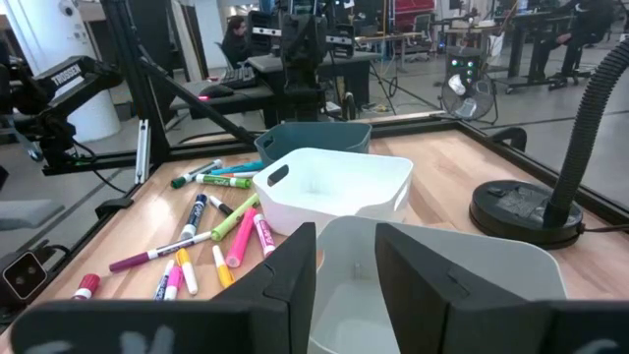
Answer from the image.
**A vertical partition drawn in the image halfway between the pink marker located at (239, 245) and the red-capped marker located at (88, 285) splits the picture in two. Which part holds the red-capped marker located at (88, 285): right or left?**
Left.

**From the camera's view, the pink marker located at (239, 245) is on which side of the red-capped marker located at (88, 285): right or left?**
Right.

